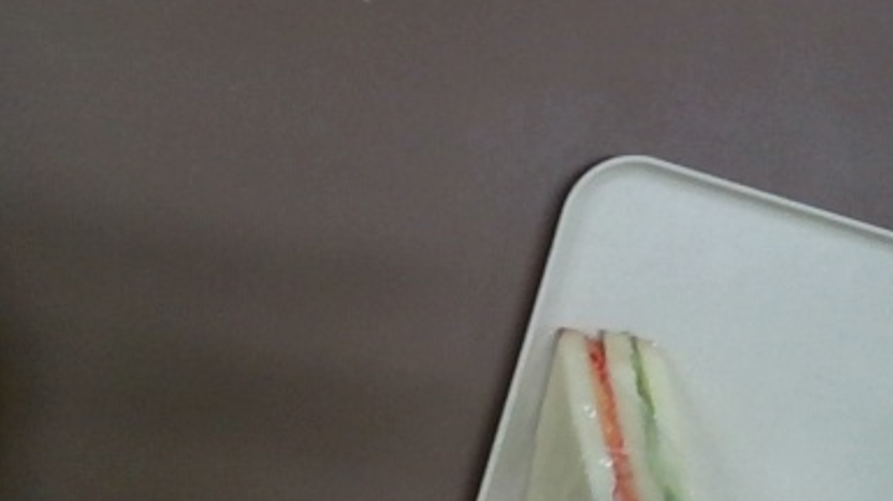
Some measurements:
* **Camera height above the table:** 41 cm
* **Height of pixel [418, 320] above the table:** 0 cm
